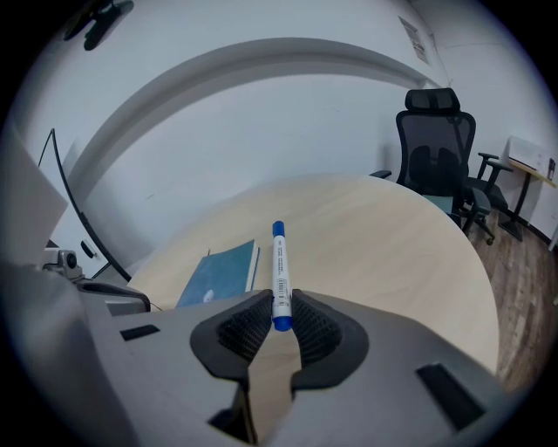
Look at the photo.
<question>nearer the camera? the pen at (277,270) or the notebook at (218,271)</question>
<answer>The pen.</answer>
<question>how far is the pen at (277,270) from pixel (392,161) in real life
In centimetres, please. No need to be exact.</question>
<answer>147 cm.</answer>
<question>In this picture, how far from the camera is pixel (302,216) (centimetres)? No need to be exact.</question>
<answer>31 cm.</answer>
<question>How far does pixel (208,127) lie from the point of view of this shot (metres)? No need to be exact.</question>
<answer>0.57 m.</answer>
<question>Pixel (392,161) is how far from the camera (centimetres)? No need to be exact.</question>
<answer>95 cm.</answer>
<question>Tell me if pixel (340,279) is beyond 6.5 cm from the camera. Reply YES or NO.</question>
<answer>YES.</answer>
